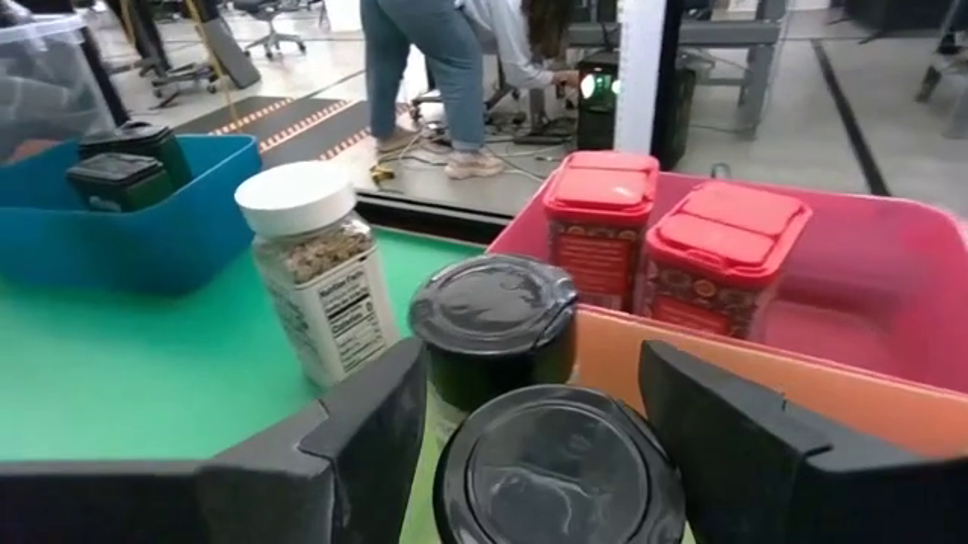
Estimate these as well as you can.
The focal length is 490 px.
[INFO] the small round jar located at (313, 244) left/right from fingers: 3.2 in to the left.
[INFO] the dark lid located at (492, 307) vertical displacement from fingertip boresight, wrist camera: 0.2 in up.
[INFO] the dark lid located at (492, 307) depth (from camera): 4.8 in.
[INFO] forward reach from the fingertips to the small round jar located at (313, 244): 3.7 in.
